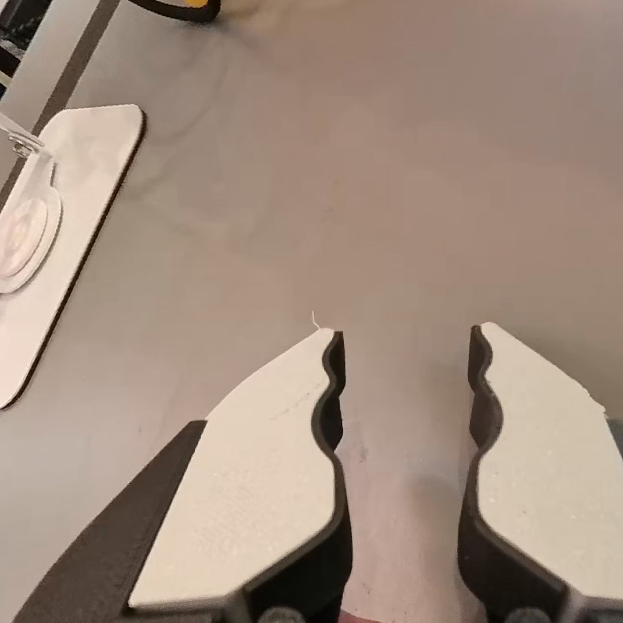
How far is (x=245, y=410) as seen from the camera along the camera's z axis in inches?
3.83

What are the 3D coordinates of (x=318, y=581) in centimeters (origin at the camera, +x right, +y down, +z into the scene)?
(0.1, 4.1, 6.7)

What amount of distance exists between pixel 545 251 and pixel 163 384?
18.8 centimetres

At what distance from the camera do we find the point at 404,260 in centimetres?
18.0

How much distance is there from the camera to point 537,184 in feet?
0.509

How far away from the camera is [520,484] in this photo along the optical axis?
2.72 inches

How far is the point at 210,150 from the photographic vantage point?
0.988 ft

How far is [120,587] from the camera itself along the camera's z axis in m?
0.065

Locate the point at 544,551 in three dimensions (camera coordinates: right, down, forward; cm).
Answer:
(3.3, 3.4, 5.8)

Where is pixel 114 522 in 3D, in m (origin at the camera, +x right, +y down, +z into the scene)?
(-0.029, 0.033, 0.076)

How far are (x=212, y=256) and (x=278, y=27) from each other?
14.5 cm

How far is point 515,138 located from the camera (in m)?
0.168

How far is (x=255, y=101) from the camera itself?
28.9 centimetres

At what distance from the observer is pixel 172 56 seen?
0.380 m
